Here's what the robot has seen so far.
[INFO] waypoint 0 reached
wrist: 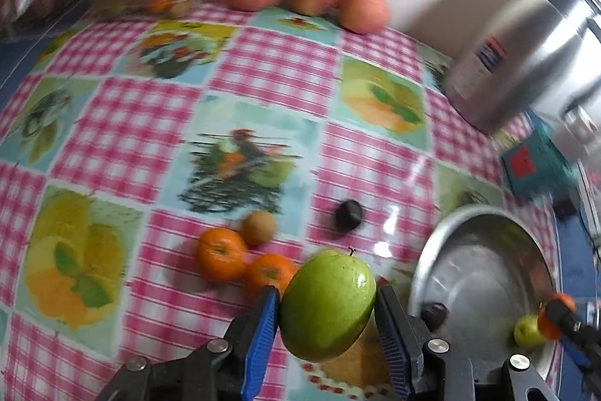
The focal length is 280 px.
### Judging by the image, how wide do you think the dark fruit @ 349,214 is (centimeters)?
2.4 cm

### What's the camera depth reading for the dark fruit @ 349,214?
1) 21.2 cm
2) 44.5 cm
1)

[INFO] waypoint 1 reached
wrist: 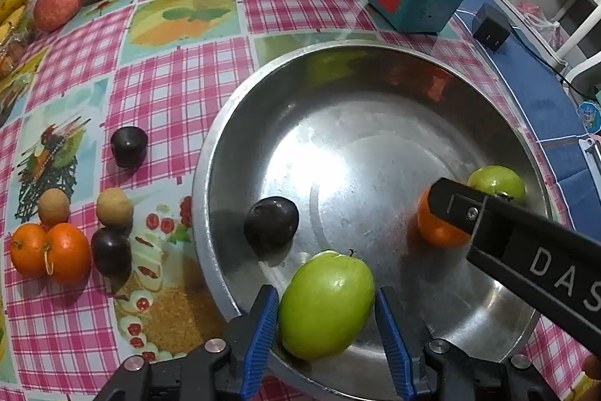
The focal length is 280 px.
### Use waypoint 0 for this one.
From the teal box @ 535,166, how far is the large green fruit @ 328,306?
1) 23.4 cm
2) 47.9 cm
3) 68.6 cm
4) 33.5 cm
4)

